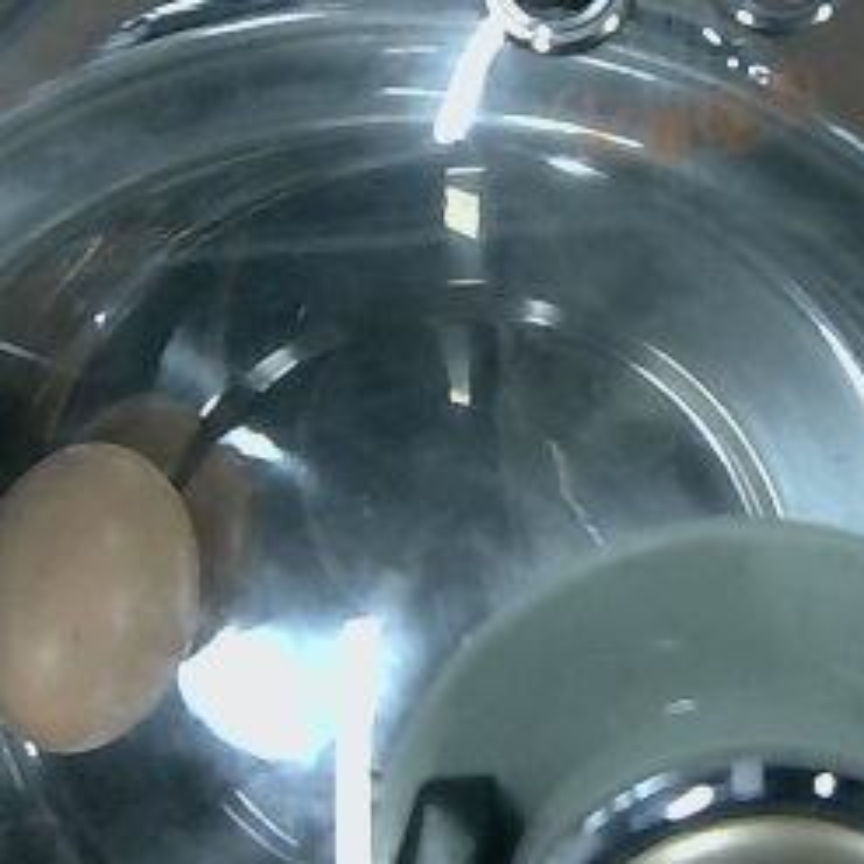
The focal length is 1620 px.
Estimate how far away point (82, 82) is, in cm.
20.8
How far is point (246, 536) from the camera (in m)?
0.262
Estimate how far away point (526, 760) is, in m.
0.151
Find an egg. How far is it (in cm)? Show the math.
Position in the image: (82, 582)
Endpoints: (15, 730), (148, 464)
Apparent size = √((148 − 15)² + (730 − 464)²) = 297 px
True size ≈ 4.4 cm
Distance from the camera = focal length × true size / apparent size = 1620 × 4.4 / 297 = 24.0 cm
